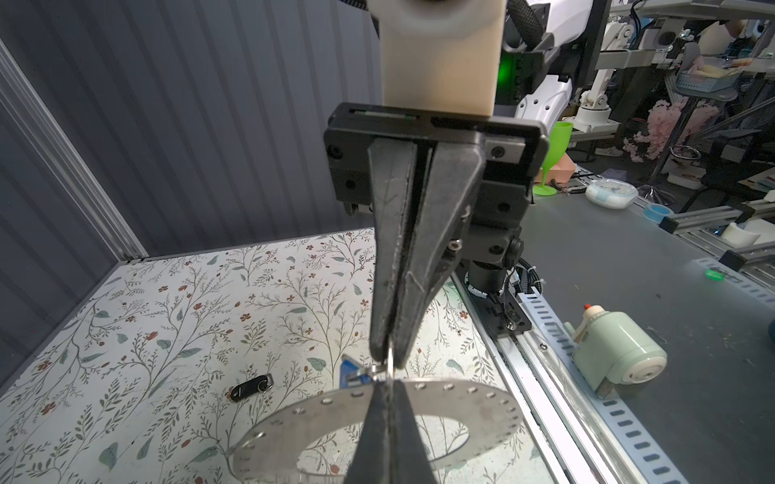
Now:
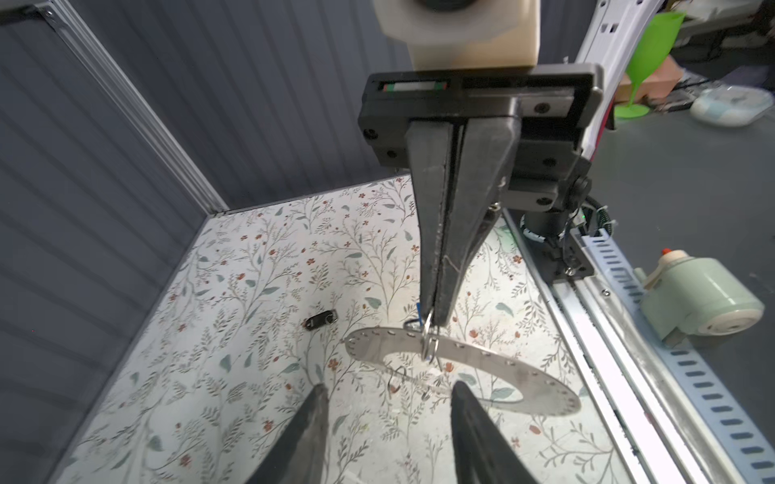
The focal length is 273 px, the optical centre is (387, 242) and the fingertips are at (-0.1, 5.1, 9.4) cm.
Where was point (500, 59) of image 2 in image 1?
[462, 105]
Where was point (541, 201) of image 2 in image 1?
[492, 250]
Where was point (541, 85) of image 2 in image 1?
[496, 133]
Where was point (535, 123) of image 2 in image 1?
[491, 166]
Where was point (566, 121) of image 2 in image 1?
[517, 168]
